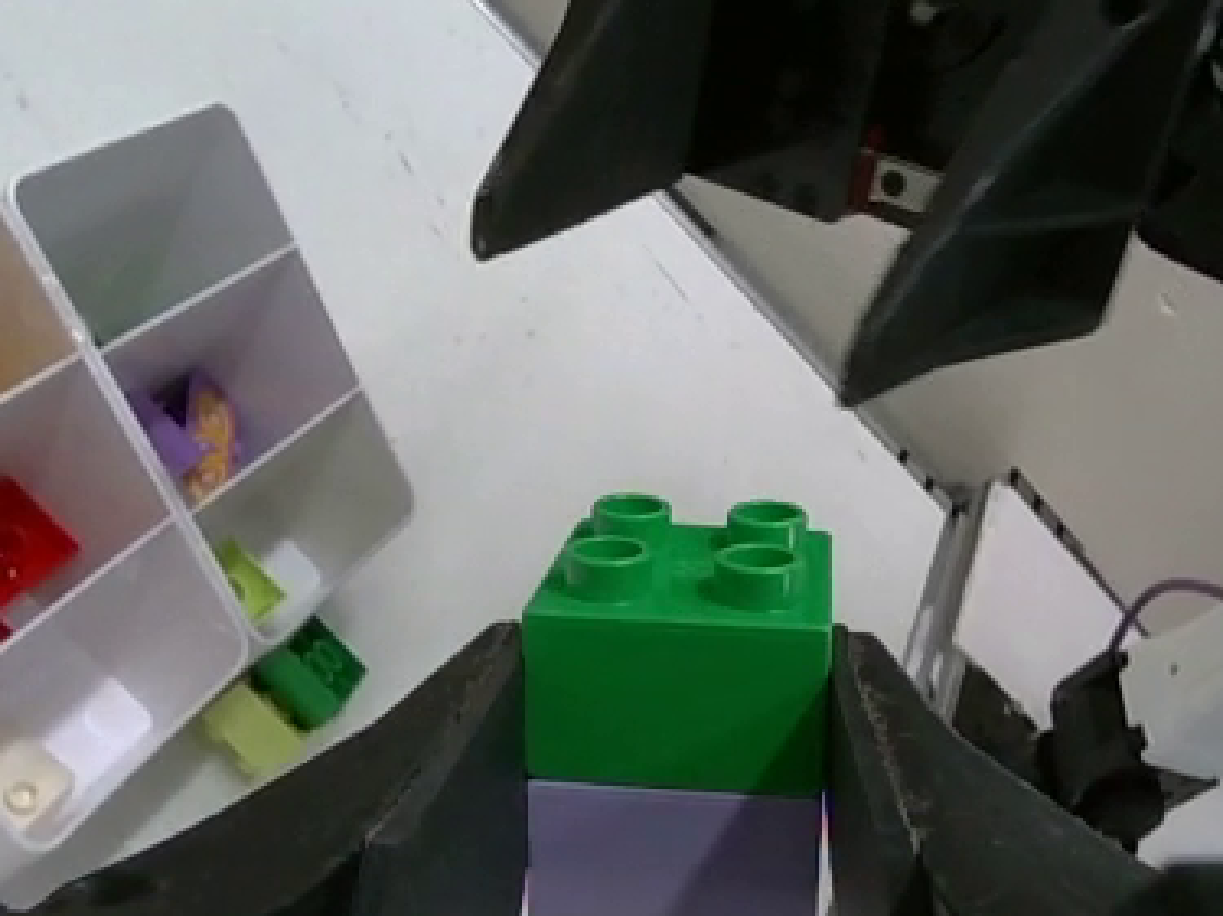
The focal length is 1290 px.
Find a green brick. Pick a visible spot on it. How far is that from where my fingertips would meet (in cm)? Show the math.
Where the fingertips would meet: at (679, 658), depth ≈ 14.9 cm
Green brick: at (673, 634), depth ≈ 12.8 cm
Forward = object depth - fingertip depth = 12.8 - 14.9 = -2.1 cm
Right of the fingertips ≈ 0.0 cm
Down from the fingertips ≈ -0.5 cm
Total distance = √(forward² + right² + down²) = √((-2.1)² + 0.0² + (-0.5)²) = 2.2 cm
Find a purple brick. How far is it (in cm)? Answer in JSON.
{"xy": [631, 862], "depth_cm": 13.5}
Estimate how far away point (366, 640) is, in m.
0.526
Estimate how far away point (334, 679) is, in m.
0.470
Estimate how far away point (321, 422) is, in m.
0.453
